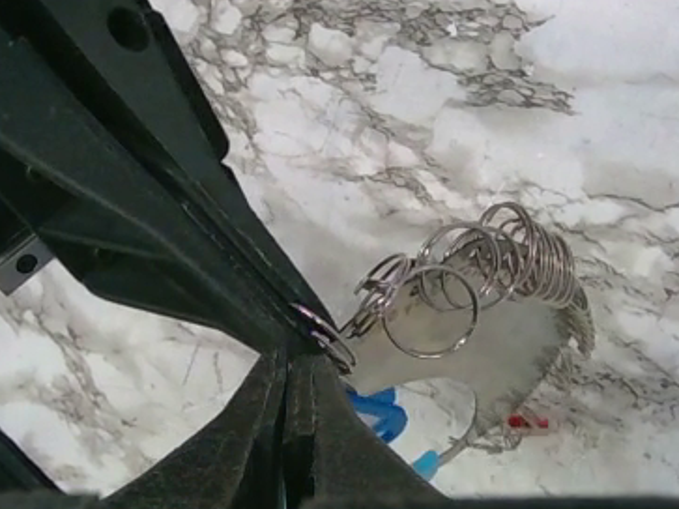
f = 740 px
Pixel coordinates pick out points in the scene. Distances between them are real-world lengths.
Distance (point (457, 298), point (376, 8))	32.1 centimeters
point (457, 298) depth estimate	18.9 centimeters
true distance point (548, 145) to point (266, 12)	22.3 centimeters
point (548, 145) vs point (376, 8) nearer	point (548, 145)
